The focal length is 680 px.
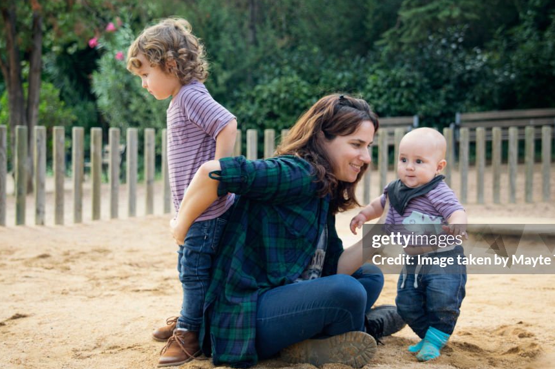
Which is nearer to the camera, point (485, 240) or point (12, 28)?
point (485, 240)

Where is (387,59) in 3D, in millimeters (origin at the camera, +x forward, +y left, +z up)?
(14946, -2428, 2748)

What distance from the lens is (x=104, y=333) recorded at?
3483 mm

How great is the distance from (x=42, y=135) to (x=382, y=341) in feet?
16.8

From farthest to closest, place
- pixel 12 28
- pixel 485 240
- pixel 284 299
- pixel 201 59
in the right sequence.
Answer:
pixel 12 28 > pixel 485 240 > pixel 201 59 > pixel 284 299

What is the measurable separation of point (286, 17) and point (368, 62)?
330 centimetres

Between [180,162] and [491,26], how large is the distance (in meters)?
14.1

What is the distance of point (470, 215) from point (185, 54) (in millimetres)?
5600

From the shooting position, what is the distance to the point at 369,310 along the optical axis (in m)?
3.33

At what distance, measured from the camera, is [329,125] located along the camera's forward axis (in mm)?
2929

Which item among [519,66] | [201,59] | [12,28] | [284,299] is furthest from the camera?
[519,66]

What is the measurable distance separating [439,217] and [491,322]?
98cm

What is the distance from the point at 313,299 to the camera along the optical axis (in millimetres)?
2769

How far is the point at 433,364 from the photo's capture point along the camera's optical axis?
292 centimetres

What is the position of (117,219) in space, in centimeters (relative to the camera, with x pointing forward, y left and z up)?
(793, 184, -40)

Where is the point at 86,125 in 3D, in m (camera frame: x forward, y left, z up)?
(15.69, 4.35, 1.35)

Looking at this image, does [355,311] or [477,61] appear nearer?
[355,311]

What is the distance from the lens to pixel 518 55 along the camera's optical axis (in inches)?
563

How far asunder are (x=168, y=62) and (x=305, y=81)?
36.8ft

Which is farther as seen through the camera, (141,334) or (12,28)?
(12,28)

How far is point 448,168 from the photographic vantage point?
9.37m

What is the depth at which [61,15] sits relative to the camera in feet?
33.9

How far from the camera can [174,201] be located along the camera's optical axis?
3.30 metres
